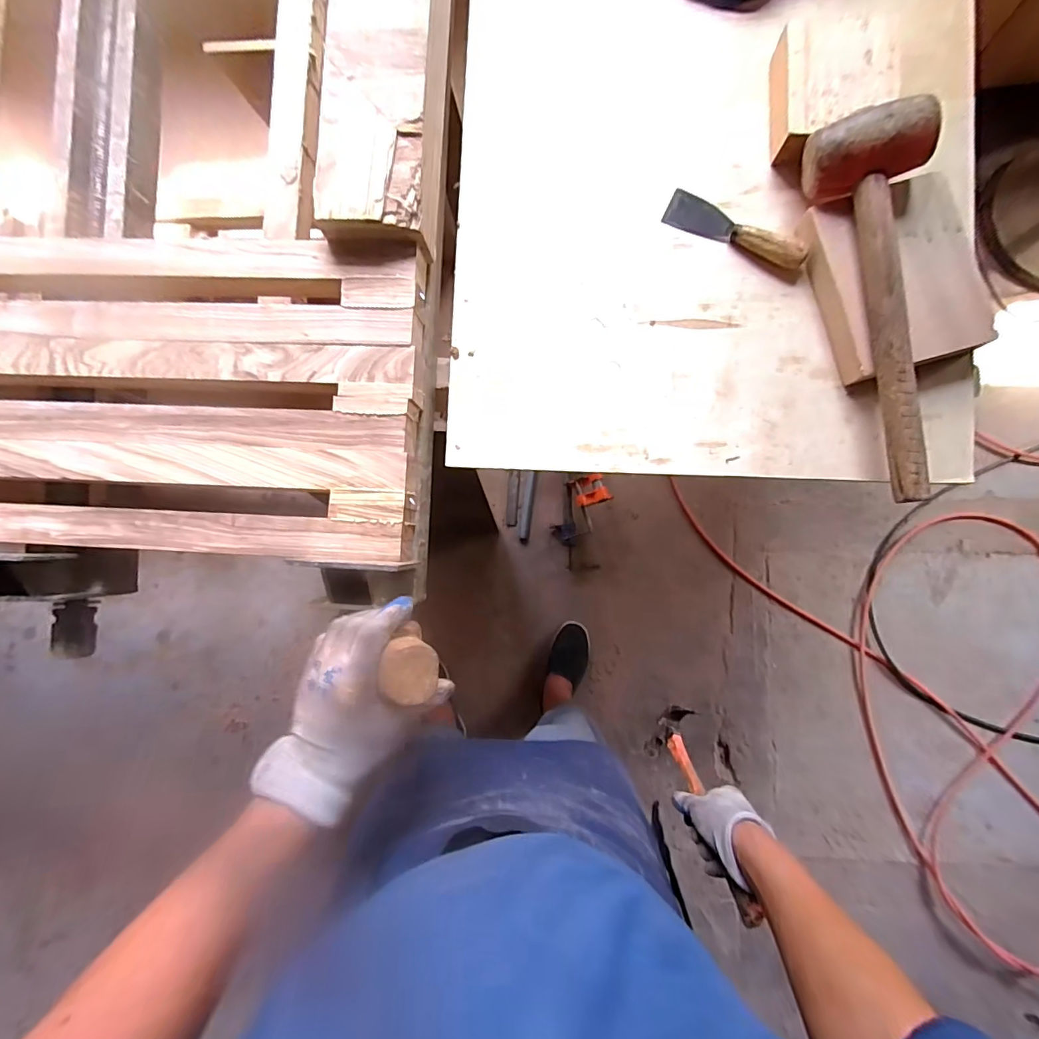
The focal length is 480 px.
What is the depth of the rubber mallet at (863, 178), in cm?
49.7
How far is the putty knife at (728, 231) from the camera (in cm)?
56.5
